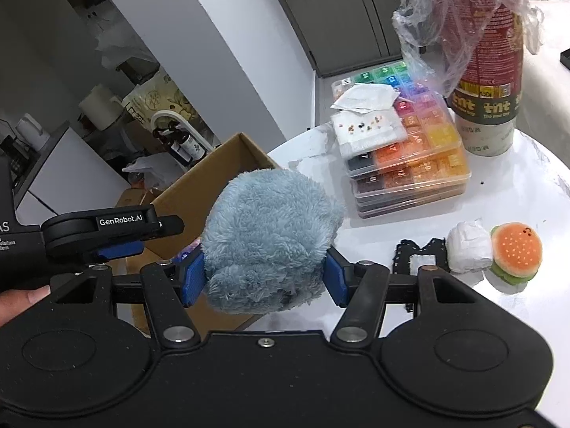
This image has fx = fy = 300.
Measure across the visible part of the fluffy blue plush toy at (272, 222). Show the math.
Physical size ≈ 7.0 cm
Edges: (249, 313), (287, 169)
Size in pixels = √((287 − 249)² + (313 − 169)²) = 149 px
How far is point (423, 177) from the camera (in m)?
0.27
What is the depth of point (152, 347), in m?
0.05
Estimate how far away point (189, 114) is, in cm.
106.9
